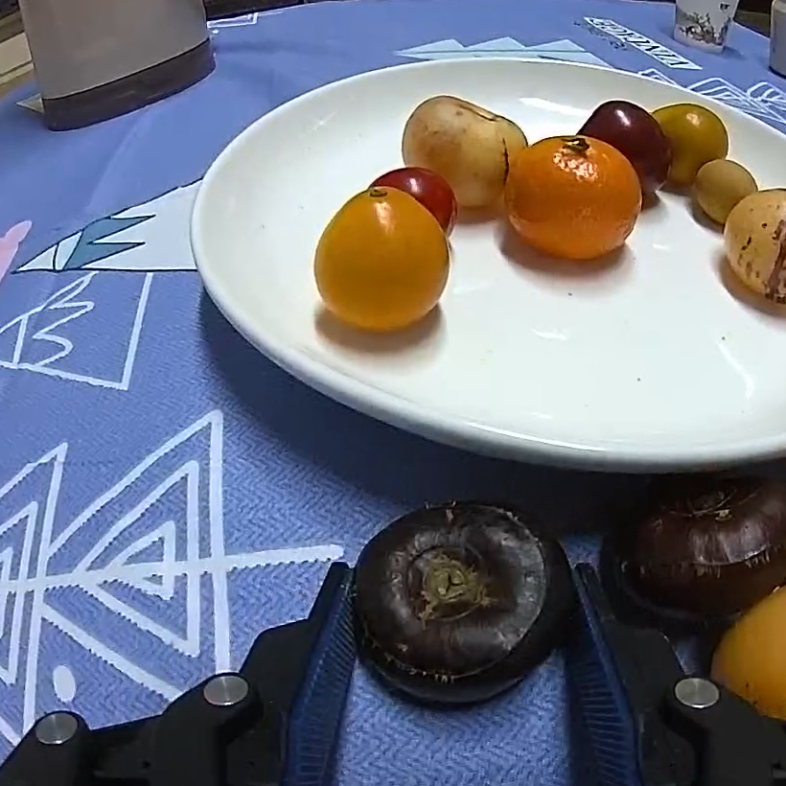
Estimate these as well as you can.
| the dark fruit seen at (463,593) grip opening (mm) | 42 |
